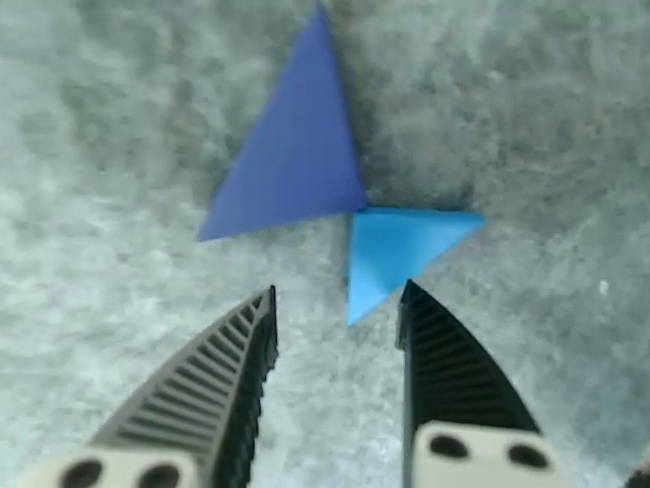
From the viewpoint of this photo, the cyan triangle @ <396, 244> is 5.1 in away.
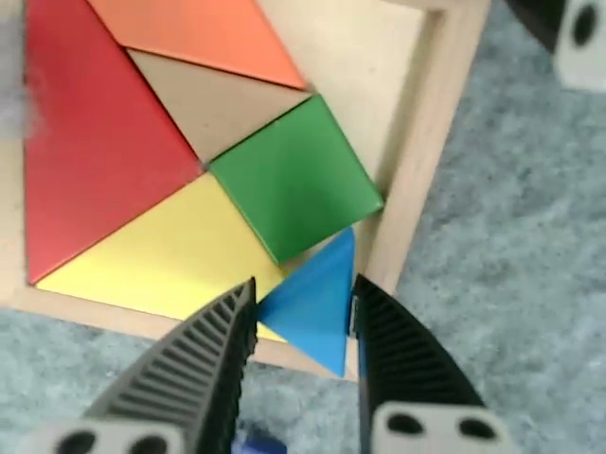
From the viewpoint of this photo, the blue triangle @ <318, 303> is 4.4 in away.
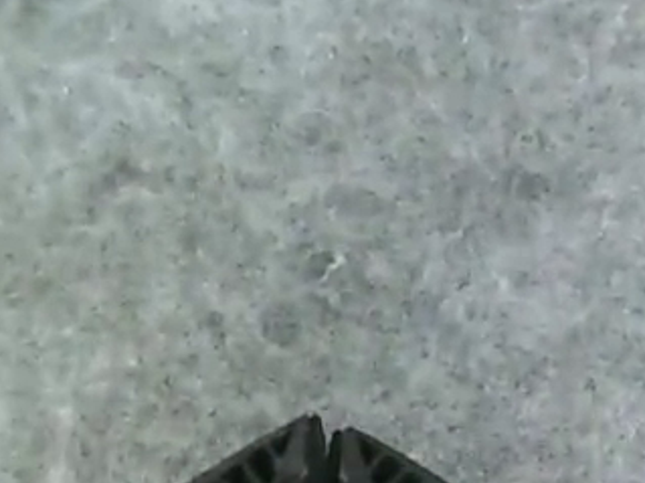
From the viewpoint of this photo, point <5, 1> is 5.7 in away.
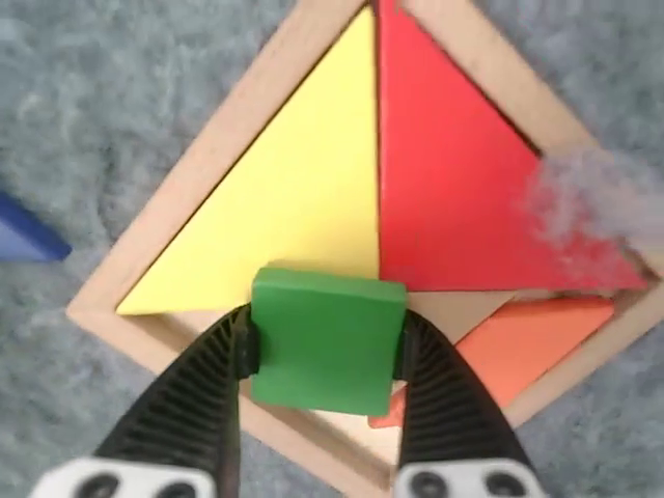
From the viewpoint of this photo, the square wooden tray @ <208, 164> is 4.3 in away.
